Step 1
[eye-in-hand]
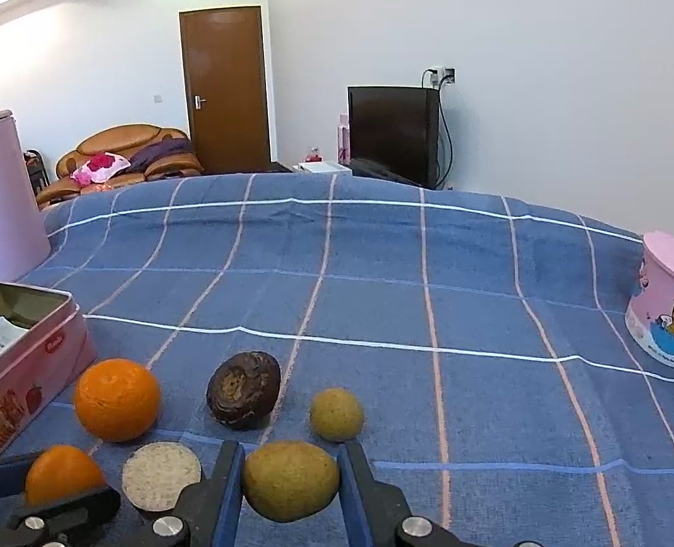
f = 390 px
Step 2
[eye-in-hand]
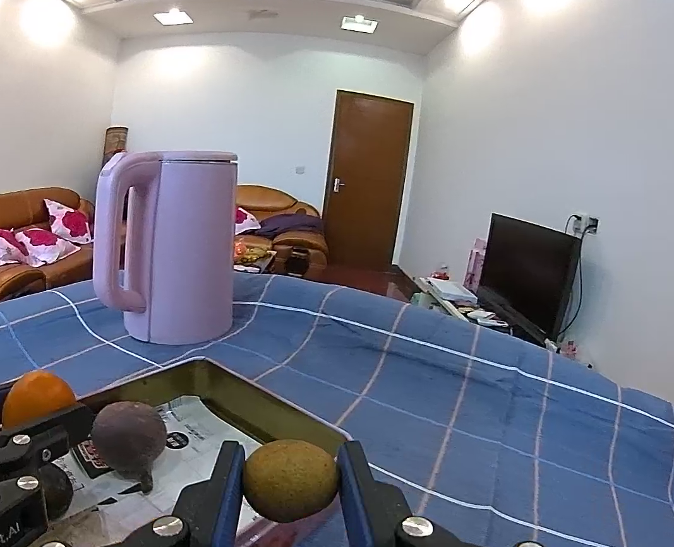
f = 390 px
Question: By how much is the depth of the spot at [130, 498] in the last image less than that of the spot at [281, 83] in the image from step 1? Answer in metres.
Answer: 3.501 meters

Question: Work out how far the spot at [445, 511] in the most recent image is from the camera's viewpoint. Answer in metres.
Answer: Around 0.217 meters

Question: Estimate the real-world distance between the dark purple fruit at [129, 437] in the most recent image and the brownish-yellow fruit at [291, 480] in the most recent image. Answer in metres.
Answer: Around 0.147 meters

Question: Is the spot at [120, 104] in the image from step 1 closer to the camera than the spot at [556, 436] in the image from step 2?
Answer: No

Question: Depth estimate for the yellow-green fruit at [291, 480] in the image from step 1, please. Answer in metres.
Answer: Around 0.094 meters

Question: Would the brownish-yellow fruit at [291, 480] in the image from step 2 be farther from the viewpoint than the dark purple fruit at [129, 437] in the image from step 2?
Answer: No

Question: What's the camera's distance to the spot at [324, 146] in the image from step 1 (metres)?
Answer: Around 2.967 meters

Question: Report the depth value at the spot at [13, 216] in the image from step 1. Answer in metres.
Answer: Around 0.345 meters

